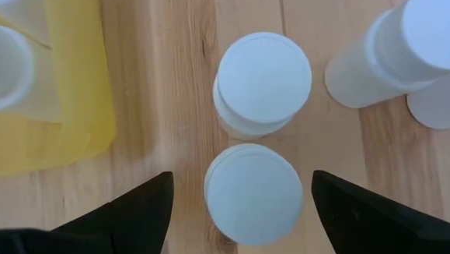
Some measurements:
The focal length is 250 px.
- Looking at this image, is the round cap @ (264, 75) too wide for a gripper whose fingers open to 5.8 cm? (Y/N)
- N
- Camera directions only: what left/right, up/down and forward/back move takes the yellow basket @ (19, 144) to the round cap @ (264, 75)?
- right 14.9 cm, up 2.7 cm, back 7.0 cm
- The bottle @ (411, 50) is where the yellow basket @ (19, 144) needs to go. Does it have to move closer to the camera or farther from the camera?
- closer
